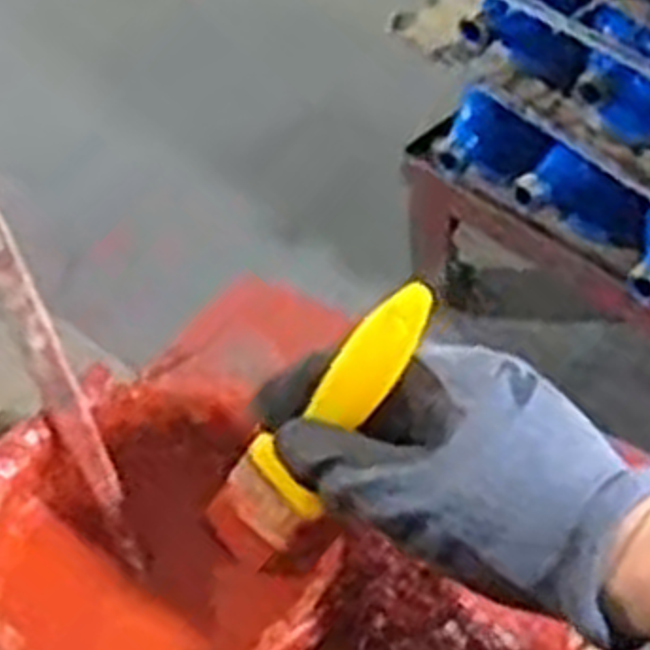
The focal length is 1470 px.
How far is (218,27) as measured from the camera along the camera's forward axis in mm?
1675

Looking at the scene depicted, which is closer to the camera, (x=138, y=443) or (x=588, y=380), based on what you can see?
(x=138, y=443)

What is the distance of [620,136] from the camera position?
3.407ft

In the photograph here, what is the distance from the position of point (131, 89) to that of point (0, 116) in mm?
143

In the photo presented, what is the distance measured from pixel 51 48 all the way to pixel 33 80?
53 millimetres

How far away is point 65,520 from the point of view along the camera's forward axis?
1.890 ft

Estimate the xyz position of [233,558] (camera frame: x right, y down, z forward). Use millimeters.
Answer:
(-35, 90, 575)

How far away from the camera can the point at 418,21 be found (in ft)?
3.812

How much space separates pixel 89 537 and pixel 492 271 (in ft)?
2.423

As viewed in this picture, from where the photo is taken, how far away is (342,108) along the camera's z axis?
1561 mm

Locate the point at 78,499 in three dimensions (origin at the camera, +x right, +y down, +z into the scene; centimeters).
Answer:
(-9.4, 6.8, 57.9)

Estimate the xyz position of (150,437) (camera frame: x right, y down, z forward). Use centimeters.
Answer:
(-6.9, 4.5, 59.4)

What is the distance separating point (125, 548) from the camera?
577 mm

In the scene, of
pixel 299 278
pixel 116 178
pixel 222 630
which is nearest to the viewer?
pixel 222 630

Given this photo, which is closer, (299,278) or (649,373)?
(649,373)

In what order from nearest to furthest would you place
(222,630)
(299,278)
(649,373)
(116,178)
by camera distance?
(222,630)
(649,373)
(299,278)
(116,178)

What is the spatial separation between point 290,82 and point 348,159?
0.578ft

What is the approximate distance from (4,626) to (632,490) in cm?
22.2

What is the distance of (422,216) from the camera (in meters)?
1.318

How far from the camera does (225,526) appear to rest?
1.891ft

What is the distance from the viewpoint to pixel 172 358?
2.589ft

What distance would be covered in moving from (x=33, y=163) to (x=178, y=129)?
0.154 meters

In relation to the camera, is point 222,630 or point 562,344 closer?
point 222,630
